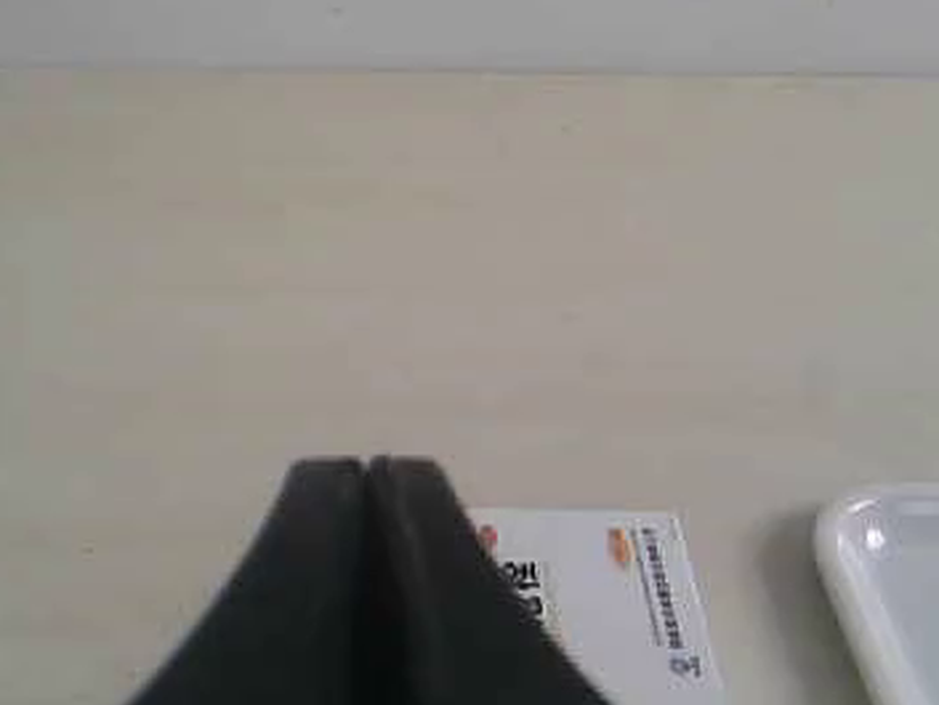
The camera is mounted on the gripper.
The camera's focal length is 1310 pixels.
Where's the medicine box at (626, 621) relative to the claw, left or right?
right
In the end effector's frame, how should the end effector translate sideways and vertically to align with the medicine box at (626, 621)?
7.0 centimetres right / 16.1 centimetres down
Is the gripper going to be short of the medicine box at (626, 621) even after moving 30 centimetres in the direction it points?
no
